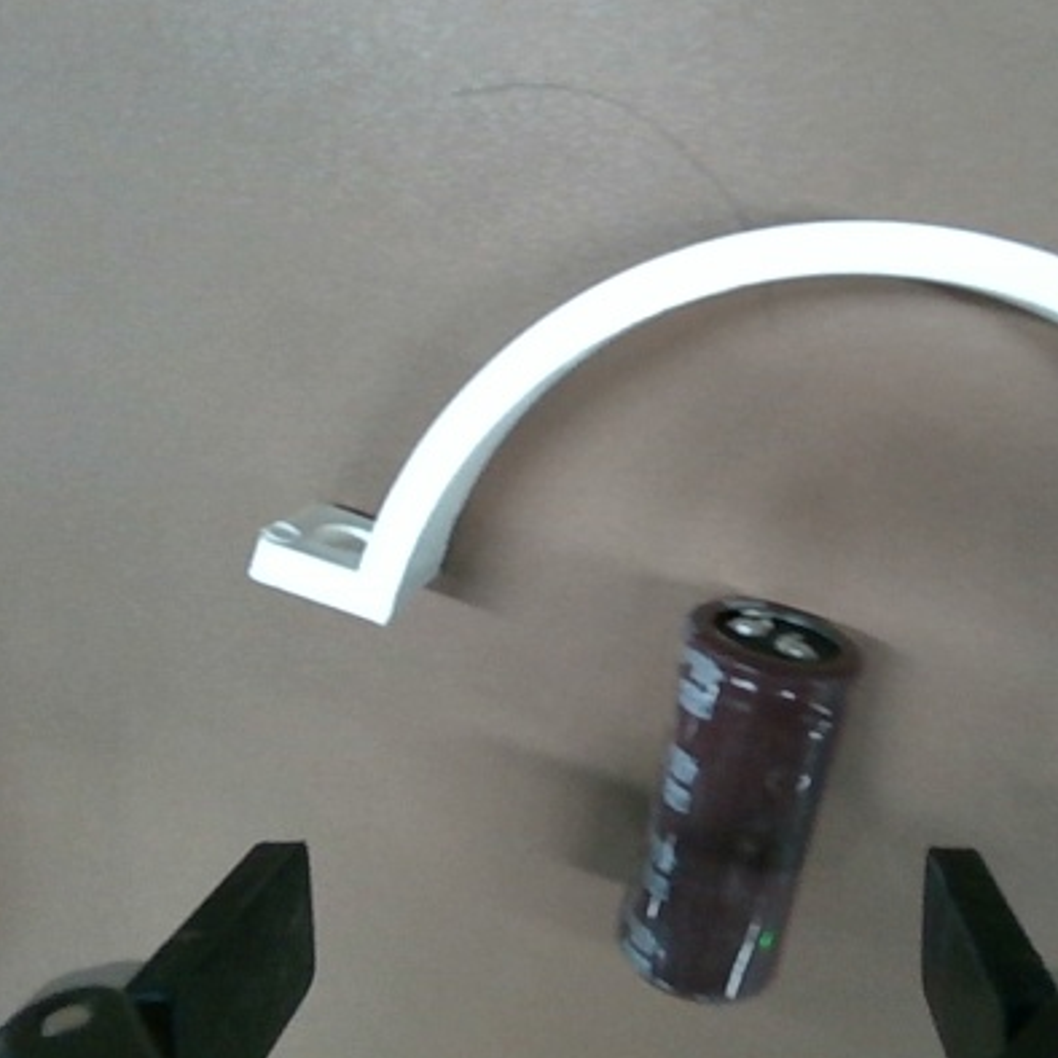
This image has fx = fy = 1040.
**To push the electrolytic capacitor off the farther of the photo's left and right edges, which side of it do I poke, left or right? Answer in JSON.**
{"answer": "right"}

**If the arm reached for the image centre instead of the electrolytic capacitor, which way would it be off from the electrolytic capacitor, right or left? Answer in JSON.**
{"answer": "left"}

